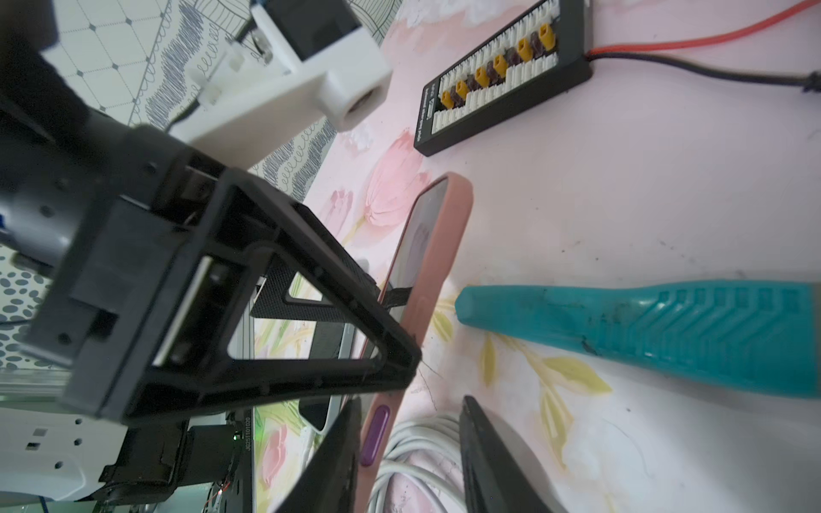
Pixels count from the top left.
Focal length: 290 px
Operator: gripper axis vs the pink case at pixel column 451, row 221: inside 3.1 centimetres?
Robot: no
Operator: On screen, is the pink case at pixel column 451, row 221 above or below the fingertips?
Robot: The pink case at pixel column 451, row 221 appears above the fingertips in the photo.
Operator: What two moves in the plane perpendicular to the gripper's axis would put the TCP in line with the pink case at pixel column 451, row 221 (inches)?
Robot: It's 0.6 inches to the right and 1.9 inches up in the gripper's frame.
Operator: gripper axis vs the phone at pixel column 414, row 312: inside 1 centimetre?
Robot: no
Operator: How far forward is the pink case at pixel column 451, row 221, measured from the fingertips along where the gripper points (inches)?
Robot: Around 1.6 inches to go.
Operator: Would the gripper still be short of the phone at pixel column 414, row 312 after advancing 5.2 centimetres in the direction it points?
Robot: no
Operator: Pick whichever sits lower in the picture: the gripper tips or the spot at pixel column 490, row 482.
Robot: In the picture, the spot at pixel column 490, row 482 appears lower than the gripper tips.
